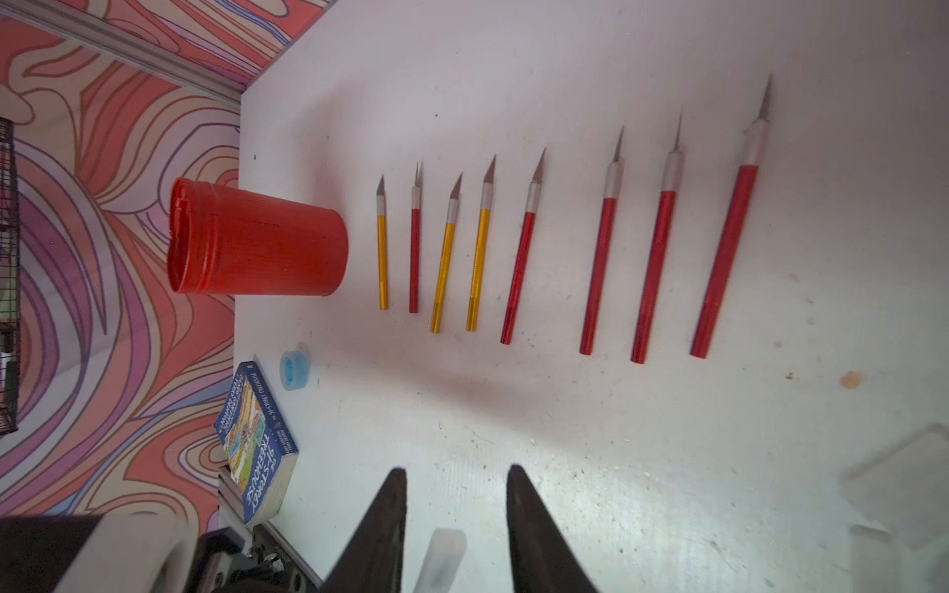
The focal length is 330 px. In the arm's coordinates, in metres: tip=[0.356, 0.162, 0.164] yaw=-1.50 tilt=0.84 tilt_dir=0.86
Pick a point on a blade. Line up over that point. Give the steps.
Blade: at (766, 100)
Spot straight below the gripper: (608, 397)
Offset right in the picture ≈ 0.084 m
Offset up in the picture ≈ 0.151 m
Picture right, in the arm's axes = (cos(yaw), sin(yaw)) = (cos(-1.50), sin(-1.50)) = (0.071, -0.997)
Picture up, in the arm's axes = (-sin(yaw), cos(yaw)) = (0.997, 0.071)
Move = offset right × picture right + offset up × picture up = 0.084 × (0.071, -0.997) + 0.151 × (0.997, 0.071) = (0.157, -0.073) m
Goal = tip + move = (0.356, 0.162) + (0.157, -0.073) = (0.513, 0.089) m
Length of the move = √(0.157² + (-0.073)²) = 0.173 m
Lined up to begin with (within 0.02 m)? 0.173 ≥ 0.02, so no
